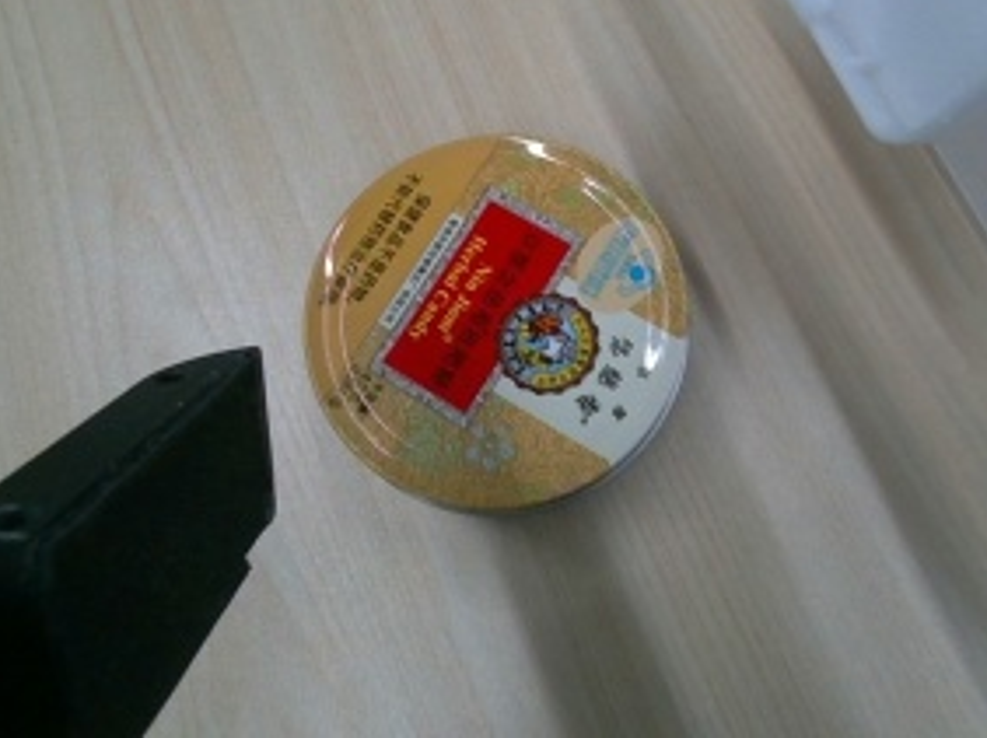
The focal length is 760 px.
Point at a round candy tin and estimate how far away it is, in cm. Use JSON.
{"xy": [498, 309], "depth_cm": 13.8}
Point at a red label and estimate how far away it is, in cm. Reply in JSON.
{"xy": [509, 257], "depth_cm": 14.0}
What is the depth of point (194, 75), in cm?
18.1
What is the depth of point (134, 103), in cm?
18.0
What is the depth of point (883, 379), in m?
0.154
